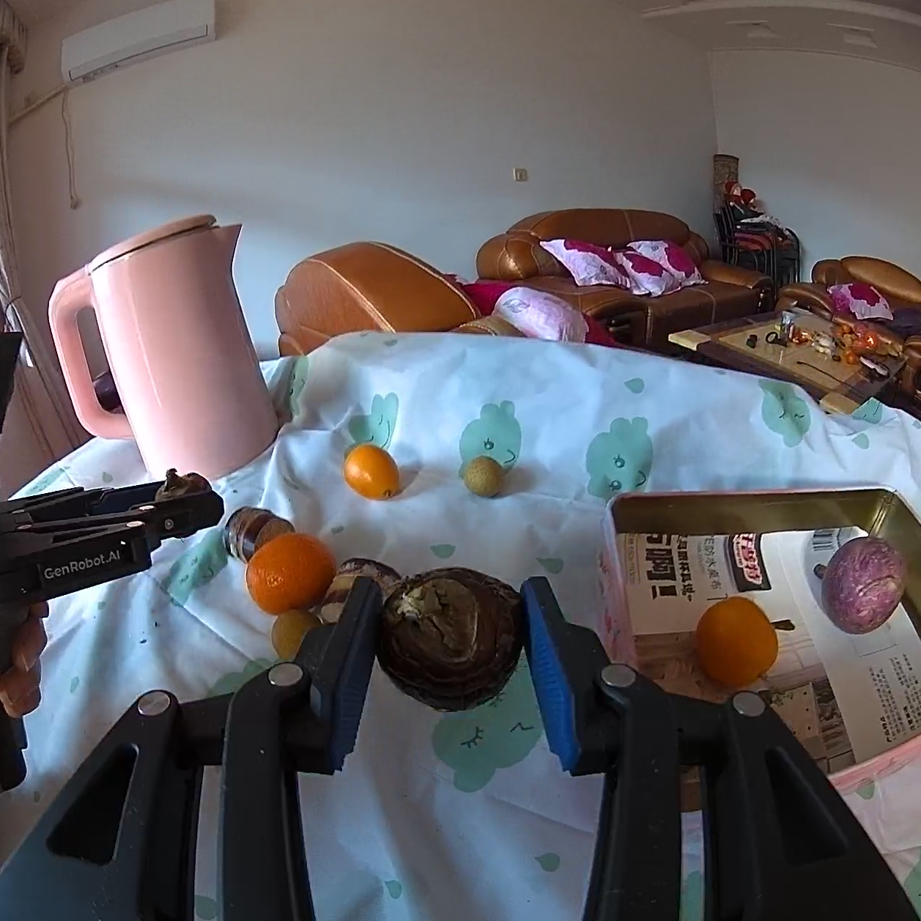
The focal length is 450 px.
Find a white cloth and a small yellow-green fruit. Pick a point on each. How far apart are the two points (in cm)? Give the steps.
White cloth: at (589, 423), depth ~ 28.5 cm
Small yellow-green fruit: at (483, 477), depth ~ 28.0 cm
Gap across the image ~ 7.9 cm
Depth gap = 28.5 - 28.0 = 0.5 cm
Distance = sqrt(gap across the image**2 + depth gap**2) = sqrt(7.9**2 + 0.5**2) = 7.9 cm
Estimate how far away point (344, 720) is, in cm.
7.1
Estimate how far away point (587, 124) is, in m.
2.353
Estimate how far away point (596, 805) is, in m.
0.124
